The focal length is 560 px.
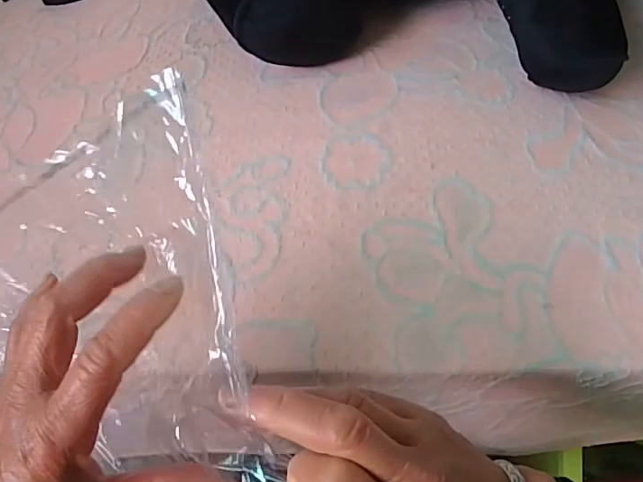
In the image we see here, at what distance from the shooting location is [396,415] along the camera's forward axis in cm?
22.0

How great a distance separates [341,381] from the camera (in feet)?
1.154

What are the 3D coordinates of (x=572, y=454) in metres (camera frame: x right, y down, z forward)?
(0.314, 0.238, 0.587)

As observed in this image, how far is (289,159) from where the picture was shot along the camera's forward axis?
441mm

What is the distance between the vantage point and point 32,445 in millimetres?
184

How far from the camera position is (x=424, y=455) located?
7.97 inches

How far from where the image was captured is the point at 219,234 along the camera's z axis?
0.403m

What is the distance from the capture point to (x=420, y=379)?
354 millimetres

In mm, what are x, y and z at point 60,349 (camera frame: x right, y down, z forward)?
(-104, 41, 202)

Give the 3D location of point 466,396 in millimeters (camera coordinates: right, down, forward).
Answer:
(109, 109, 386)

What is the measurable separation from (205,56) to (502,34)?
298 millimetres

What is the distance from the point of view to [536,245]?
0.392 m

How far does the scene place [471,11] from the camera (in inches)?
21.60
